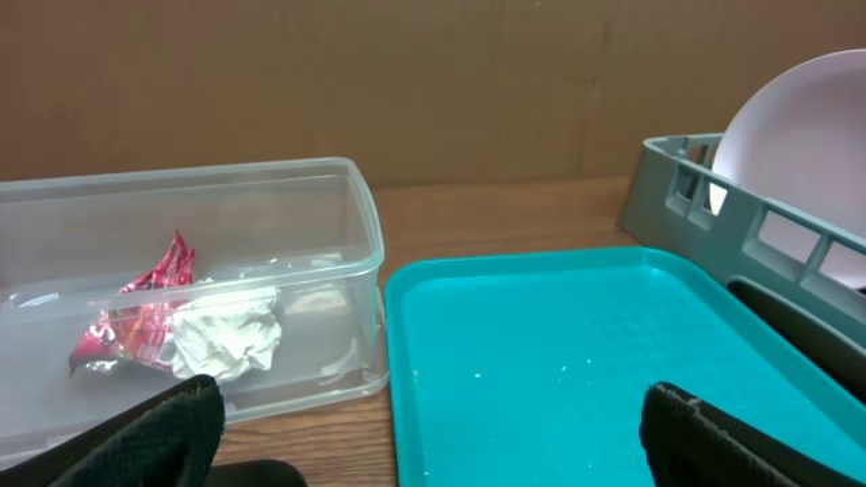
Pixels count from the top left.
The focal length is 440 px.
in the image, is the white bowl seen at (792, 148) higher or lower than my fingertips higher
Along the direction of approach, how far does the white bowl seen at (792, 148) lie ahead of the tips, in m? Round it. 0.31
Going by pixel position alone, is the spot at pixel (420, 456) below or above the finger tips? below
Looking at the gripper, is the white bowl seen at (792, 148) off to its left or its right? right
